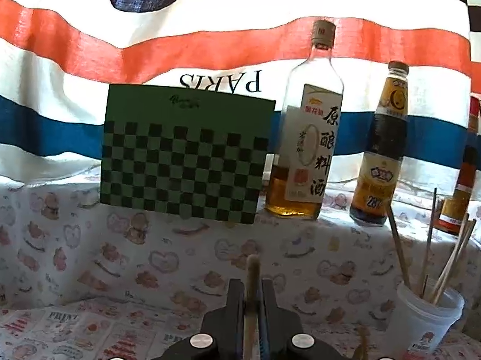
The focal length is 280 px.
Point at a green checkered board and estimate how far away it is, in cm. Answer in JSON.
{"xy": [184, 171], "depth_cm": 26.8}
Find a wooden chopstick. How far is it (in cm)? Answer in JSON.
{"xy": [391, 217], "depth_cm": 27.3}
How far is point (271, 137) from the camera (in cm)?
34.0
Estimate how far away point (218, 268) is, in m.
0.320
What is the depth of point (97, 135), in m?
0.315
